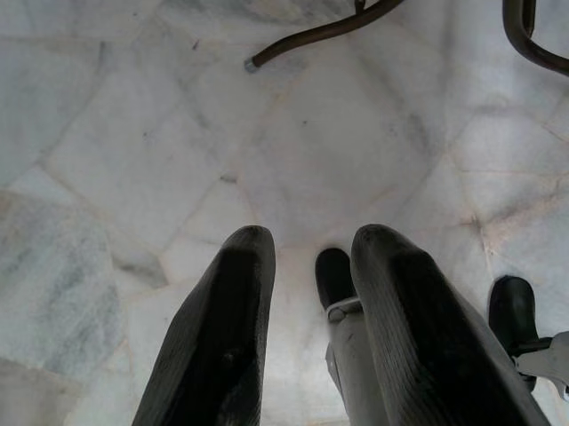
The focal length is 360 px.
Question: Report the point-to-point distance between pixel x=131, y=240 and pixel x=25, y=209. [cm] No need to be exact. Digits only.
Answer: 24

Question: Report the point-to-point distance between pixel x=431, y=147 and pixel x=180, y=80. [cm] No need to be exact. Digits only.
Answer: 51

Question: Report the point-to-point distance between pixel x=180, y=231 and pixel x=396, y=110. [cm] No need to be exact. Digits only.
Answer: 48

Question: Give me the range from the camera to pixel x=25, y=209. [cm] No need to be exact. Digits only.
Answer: 75

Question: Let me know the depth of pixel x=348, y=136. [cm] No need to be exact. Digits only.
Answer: 69

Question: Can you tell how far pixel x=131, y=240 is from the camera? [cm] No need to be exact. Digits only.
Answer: 72

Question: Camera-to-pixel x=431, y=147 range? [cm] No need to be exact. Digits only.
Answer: 68

